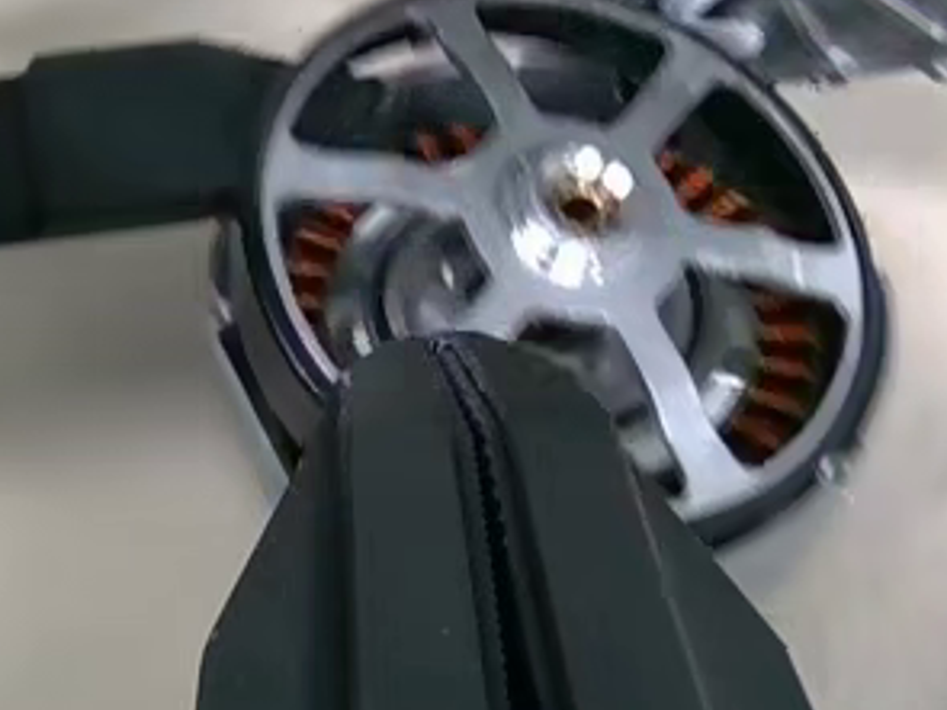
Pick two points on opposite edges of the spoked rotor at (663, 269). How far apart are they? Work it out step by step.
Real size ≈ 8.5 cm
Edges: (263, 144), (882, 338)
Apparent size = √((882 − 263)² + (338 − 144)²) = 649 px
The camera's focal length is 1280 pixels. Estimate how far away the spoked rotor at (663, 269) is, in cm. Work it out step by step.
Distance = focal length × real size / apparent size = 1280 × 8.5 / 649 = 16.8 cm
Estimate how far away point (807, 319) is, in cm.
17.2
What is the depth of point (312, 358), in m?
0.159
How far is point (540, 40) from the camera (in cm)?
18.7
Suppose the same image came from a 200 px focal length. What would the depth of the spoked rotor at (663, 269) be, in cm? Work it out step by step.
Distance = focal length × real size / apparent size = 200 × 8.5 / 649 = 2.6 cm
